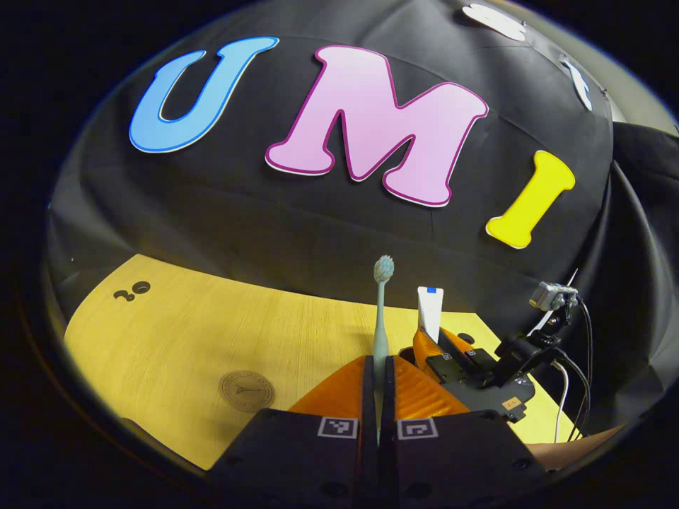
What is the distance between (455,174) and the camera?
1.264 ft

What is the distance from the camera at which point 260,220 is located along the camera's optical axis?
431 millimetres

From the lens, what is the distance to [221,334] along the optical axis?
1.211 feet

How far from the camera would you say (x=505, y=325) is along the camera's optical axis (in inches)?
25.49

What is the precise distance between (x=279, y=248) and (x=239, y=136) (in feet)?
0.887

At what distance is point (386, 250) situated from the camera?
0.482 meters

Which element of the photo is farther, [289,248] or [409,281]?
[409,281]

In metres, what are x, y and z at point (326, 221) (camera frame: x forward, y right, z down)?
(0.441, -0.027, -0.073)

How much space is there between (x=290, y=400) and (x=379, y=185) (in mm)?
446

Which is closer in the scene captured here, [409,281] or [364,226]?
[364,226]

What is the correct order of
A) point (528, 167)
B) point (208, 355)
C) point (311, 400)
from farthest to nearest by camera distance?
point (528, 167)
point (208, 355)
point (311, 400)

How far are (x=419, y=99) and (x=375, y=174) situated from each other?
19.3 cm

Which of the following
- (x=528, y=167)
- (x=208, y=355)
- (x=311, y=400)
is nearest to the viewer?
(x=311, y=400)

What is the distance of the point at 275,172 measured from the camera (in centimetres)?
37.4

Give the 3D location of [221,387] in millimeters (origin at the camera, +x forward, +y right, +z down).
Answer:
(261, -200, 227)

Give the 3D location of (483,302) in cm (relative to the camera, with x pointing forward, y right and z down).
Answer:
(58.0, 43.8, 17.2)

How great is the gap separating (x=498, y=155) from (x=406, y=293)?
0.446 meters

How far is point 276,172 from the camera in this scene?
1.231ft

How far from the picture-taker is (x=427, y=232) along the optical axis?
18.00 inches

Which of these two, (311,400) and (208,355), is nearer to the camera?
(311,400)

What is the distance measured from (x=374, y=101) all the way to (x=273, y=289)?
20.34 inches

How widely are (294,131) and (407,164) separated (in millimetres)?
217

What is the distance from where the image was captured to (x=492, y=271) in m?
0.516
